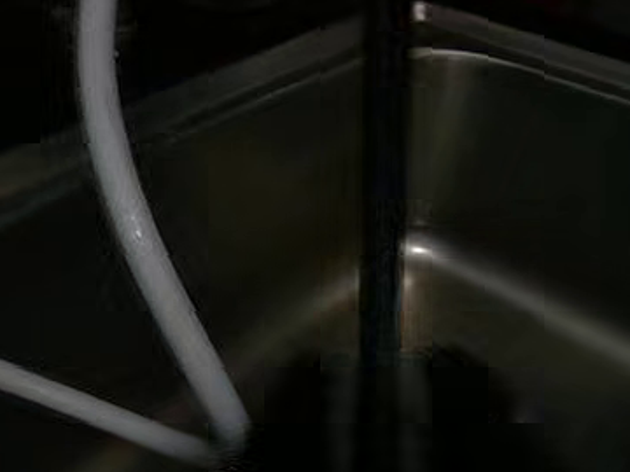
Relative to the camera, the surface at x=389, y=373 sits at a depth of 9.4 cm.
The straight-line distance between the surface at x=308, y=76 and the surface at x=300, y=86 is 1.4 cm.
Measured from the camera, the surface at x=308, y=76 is 48.5 cm away.
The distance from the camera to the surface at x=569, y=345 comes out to 56.2 cm.
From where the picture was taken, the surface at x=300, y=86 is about 47.7 cm away.
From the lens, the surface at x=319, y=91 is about 49.4 cm away.
